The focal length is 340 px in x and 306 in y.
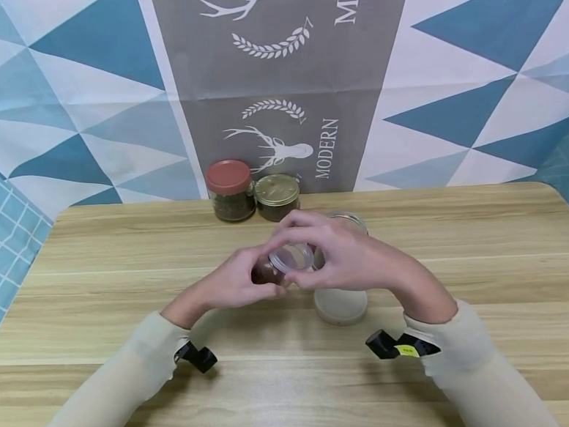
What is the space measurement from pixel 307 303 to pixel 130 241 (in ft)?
1.169

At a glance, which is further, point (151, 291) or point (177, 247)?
point (177, 247)

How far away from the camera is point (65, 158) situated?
58.2 centimetres

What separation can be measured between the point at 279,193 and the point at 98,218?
0.382 m

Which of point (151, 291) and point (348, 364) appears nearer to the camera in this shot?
point (348, 364)

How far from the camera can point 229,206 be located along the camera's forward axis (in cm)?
63.2

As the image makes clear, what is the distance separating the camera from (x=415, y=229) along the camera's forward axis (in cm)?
64.3

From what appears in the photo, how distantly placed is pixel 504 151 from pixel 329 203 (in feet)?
1.045

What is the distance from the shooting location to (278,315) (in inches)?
20.59

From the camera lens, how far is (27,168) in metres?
0.579

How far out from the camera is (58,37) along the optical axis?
422mm

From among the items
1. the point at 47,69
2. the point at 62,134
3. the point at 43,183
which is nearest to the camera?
the point at 47,69

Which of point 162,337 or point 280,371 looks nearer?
point 162,337

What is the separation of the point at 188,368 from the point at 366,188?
0.488 metres

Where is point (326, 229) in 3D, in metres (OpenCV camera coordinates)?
(0.043, 0.018, 0.356)

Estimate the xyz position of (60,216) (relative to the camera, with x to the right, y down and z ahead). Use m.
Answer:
(-0.473, 0.008, 0.678)

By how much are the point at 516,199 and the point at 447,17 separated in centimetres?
42.1

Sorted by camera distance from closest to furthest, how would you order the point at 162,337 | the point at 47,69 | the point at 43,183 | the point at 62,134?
the point at 162,337, the point at 47,69, the point at 62,134, the point at 43,183

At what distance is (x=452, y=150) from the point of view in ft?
2.063

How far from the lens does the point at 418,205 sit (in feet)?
2.283

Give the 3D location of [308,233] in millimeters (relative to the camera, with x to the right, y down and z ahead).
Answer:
(26, 24, 369)

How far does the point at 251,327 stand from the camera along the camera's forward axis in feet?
1.679

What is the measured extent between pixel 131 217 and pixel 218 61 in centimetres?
39.0
